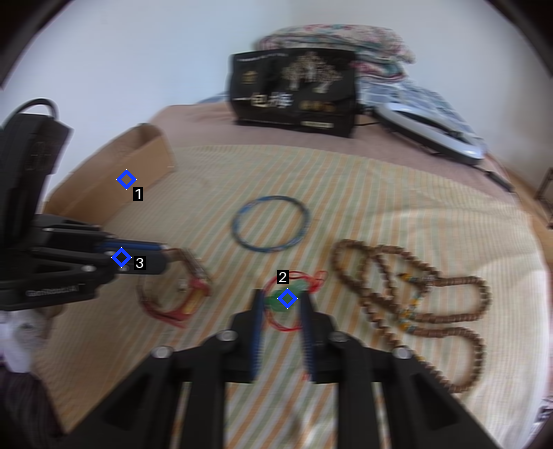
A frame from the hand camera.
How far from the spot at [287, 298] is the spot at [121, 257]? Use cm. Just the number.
11.6
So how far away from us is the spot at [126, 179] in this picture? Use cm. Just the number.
22.4
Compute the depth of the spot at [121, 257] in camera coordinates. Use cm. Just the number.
11.6
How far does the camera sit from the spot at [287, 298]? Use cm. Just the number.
12.7
